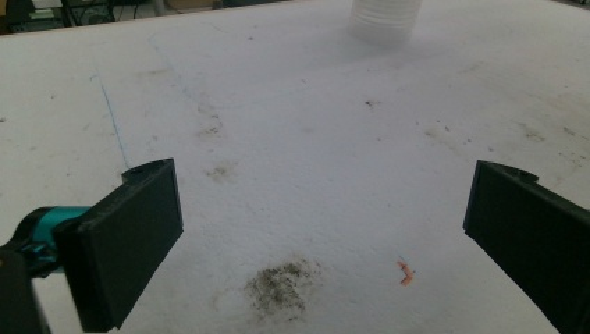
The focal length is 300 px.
<question>Which has the larger depth value, the orange scrap at (407, 277) or pixel (91, 24)?</question>
<answer>It's pixel (91, 24).</answer>
<question>depth of pixel (145, 233)
I need it in mm.</question>
<answer>Close to 72 mm.</answer>
<question>I'm trying to tell which is farther from the camera, pixel (146, 173) or pixel (375, 198).</question>
<answer>My answer is pixel (375, 198).</answer>
<question>What distance separates the orange scrap at (407, 277) from pixel (146, 173)? I need it in mm.</question>
<answer>Looks like 112 mm.</answer>
<question>What's the camera-distance offset of pixel (462, 24) beyond pixel (326, 294)? I need it in mm.</question>
<answer>261 mm.</answer>
